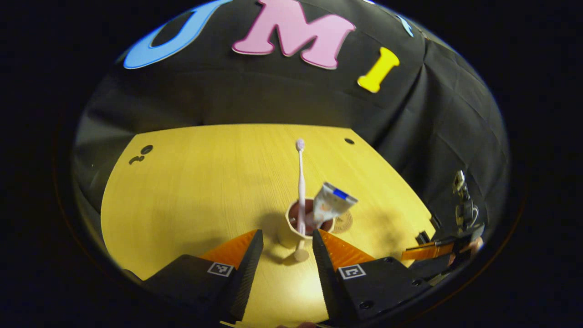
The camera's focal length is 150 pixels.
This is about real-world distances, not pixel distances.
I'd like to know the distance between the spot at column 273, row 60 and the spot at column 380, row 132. Around 81.5 cm, point to point.
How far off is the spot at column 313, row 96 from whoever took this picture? Estimated at 50.0 cm.
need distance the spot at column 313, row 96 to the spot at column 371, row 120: ~43.2 cm
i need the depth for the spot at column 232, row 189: About 30.1 cm from the camera.
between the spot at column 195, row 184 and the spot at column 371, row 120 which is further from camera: The spot at column 371, row 120 is further.
